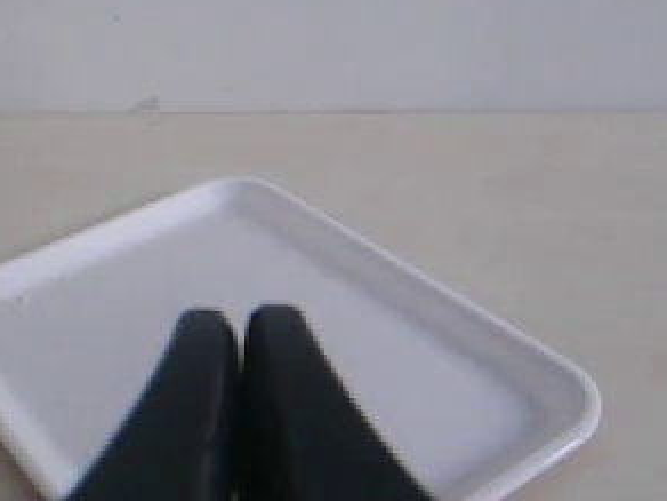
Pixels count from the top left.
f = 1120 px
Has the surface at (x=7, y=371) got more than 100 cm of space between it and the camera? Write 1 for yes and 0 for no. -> 0
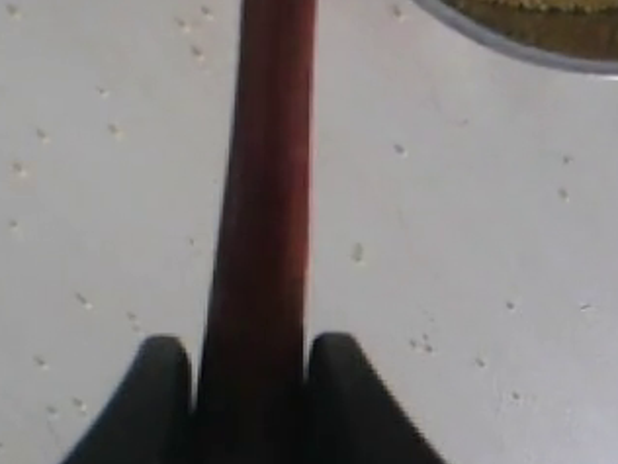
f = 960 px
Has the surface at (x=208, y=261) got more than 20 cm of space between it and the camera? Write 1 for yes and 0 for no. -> 1
